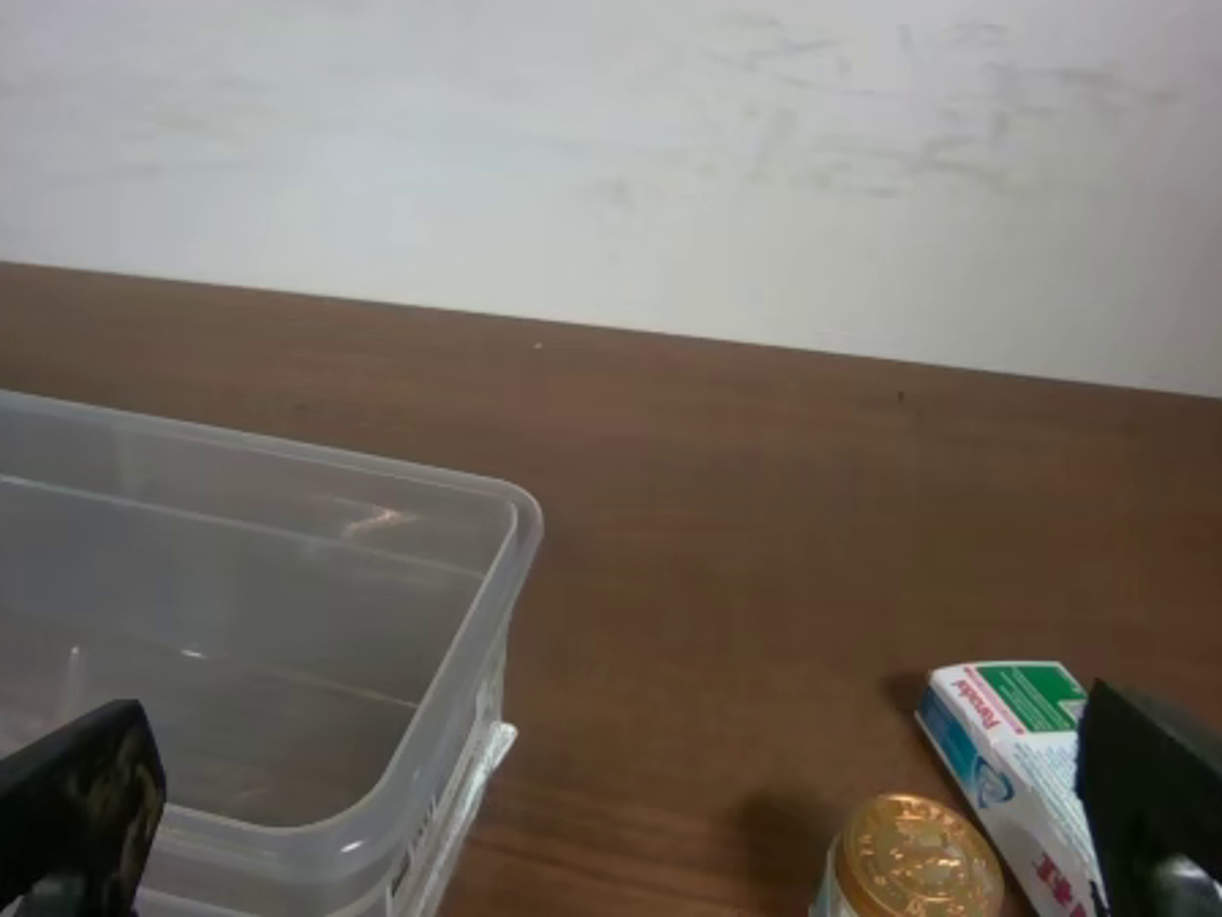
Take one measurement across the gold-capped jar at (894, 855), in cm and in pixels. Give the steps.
Physical size ≈ 4.2 cm
Endpoints: (828, 855), (994, 855)
Apparent size = 994 - 828 = 166 px
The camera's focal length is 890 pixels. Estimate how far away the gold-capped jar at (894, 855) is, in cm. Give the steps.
Distance from the camera = focal length · physical size / apparent size = 890 · 4.2 / 166 = 22.5 cm
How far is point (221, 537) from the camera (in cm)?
30.2
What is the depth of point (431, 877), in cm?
23.6
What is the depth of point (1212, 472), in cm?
51.4
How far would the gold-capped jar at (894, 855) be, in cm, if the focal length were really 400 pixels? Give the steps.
Distance from the camera = focal length · physical size / apparent size = 400 · 4.2 / 166 = 10.1 cm
